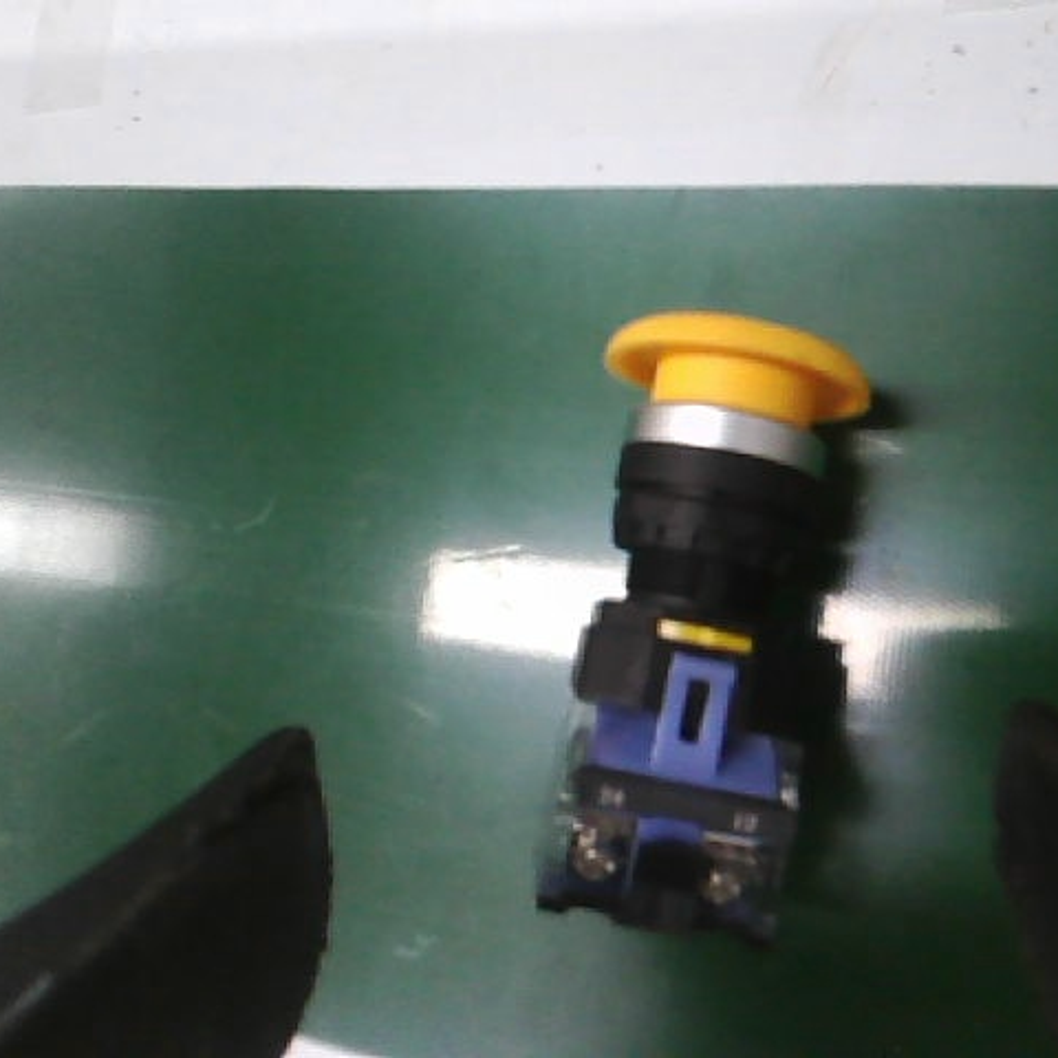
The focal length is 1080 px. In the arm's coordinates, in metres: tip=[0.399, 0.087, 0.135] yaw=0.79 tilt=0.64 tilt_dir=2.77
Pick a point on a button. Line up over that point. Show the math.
Button: at (713, 640)
Where the gripper would land: (723, 792)
Offset right in the image ≈ -0.001 m
Offset up in the image ≈ 0.018 m
Image right, in the arm's axes = (cos(yaw), sin(yaw)) = (cos(0.79), sin(0.79)) = (0.704, 0.710)
Image up, in the arm's axes = (-sin(yaw), cos(yaw)) = (-0.710, 0.704)
Move = offset right · image right + offset up · image up = -0.001 · (0.704, 0.710) + 0.018 · (-0.710, 0.704) = (-0.013, 0.012) m
Target = tip + move = (0.399, 0.087) + (-0.013, 0.012) = (0.386, 0.099) m
Length of the move = √((-0.013)² + 0.012²) = 0.018 m
Already lined up (within 0.02 m)? 0.018 < 0.02, so yes
